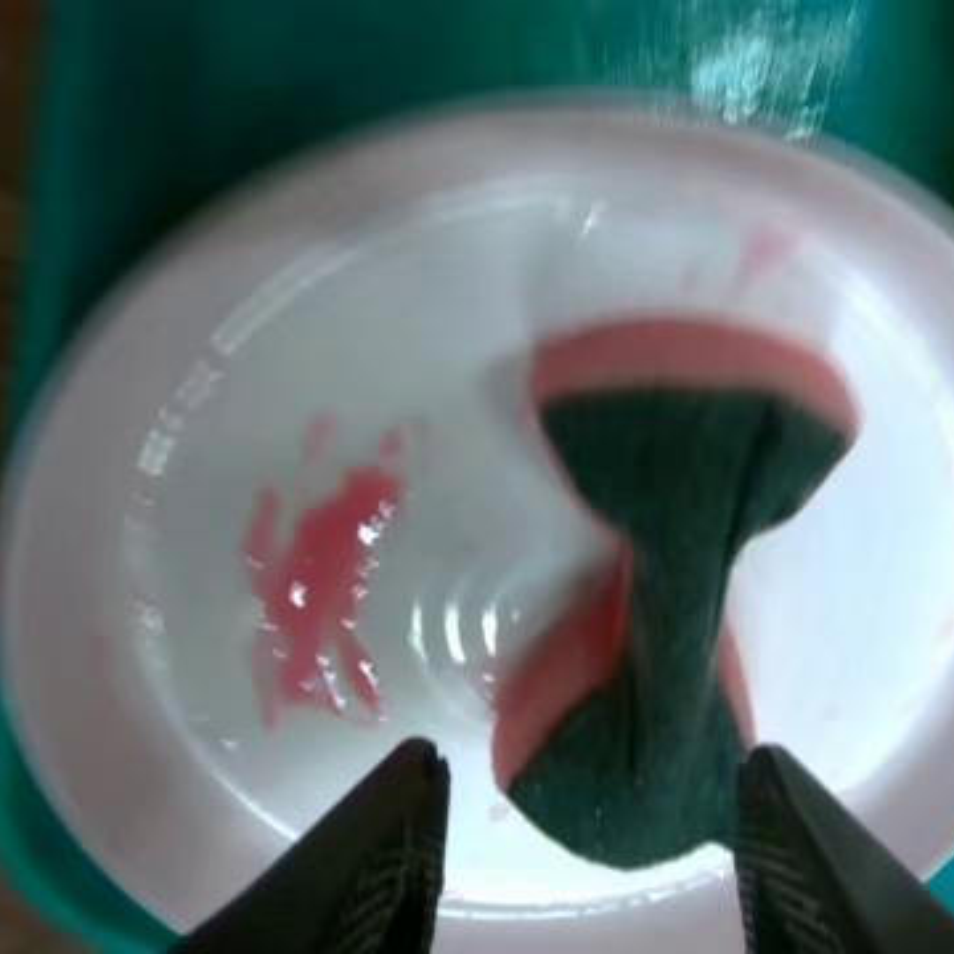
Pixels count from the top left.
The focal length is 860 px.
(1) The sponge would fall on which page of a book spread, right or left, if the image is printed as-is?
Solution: Right.
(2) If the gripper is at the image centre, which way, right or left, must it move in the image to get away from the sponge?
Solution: Left.
